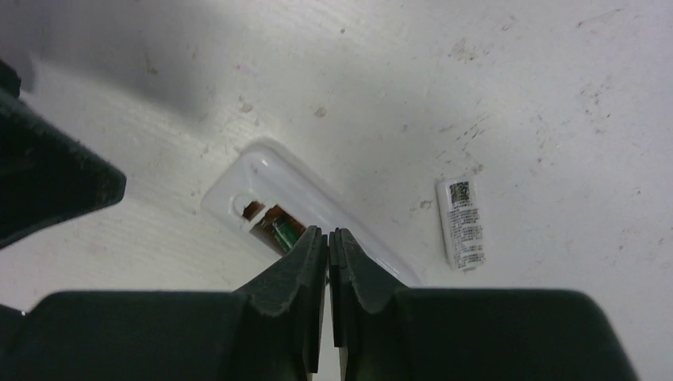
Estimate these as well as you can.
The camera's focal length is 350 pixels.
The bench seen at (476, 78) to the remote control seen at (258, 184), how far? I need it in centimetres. The distance is about 12.4 centimetres.
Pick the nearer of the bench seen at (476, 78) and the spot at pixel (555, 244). the bench seen at (476, 78)
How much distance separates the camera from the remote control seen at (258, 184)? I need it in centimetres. Approximately 18.6 centimetres.
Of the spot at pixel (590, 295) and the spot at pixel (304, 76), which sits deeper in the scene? My answer is the spot at pixel (590, 295).
